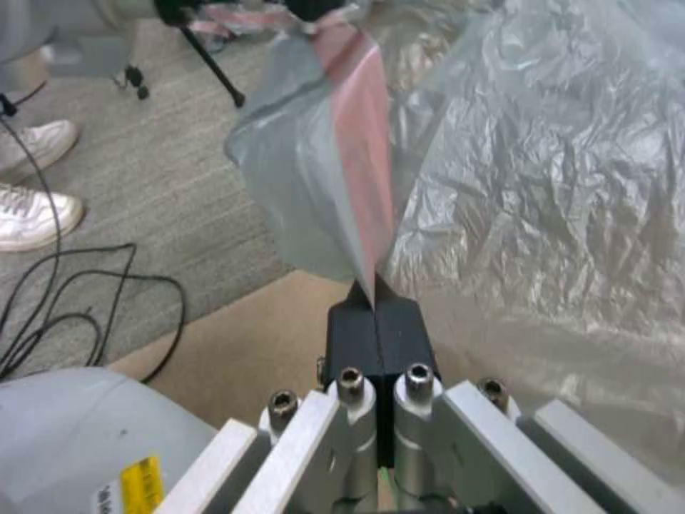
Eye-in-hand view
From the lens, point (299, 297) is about 638 mm away.
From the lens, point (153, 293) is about 676 mm away.
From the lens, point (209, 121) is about 901 mm away.
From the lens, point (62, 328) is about 670 mm away.
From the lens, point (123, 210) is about 791 mm away.
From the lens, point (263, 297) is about 638 mm away.
